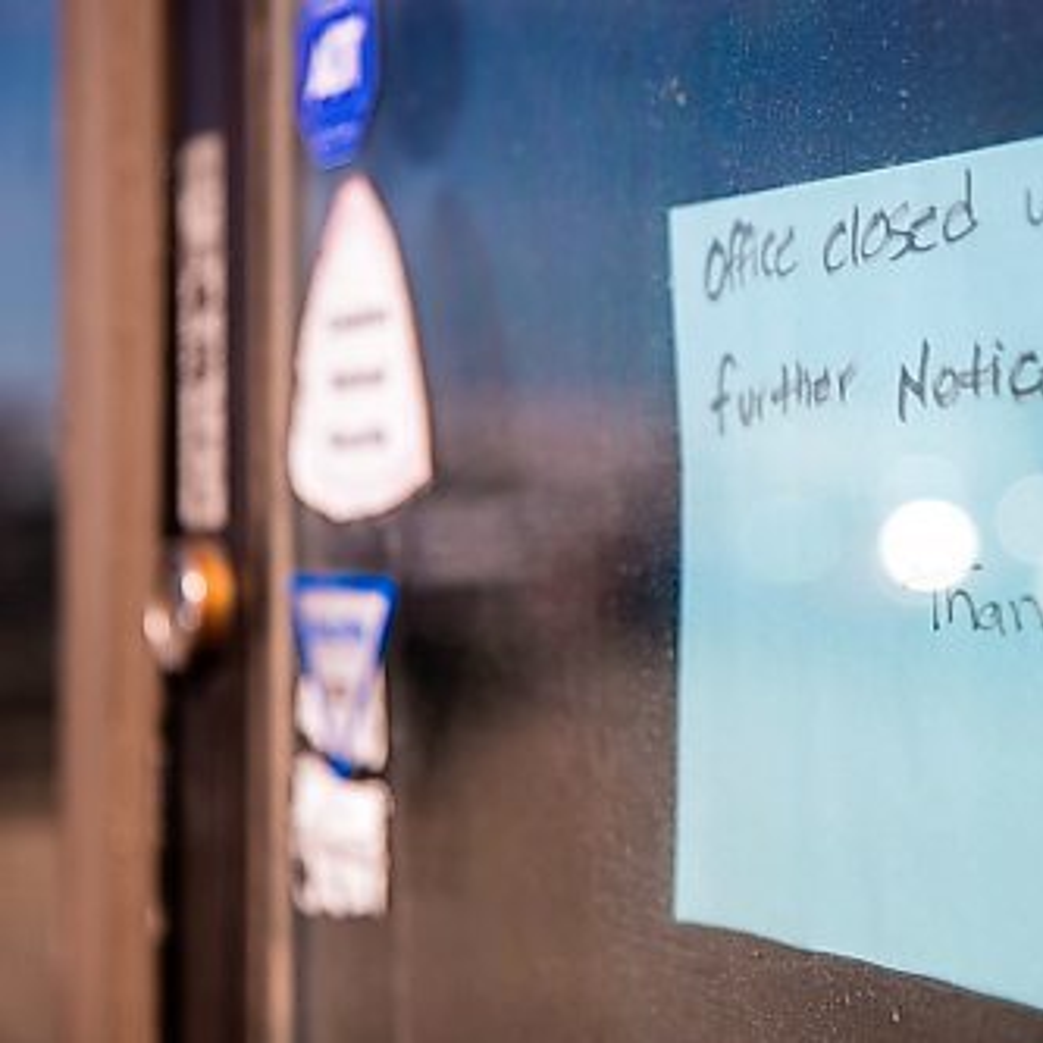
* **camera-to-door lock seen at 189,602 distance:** 41.6 in
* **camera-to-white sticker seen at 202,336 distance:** 42.5 in
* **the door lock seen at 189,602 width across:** 1.0 in
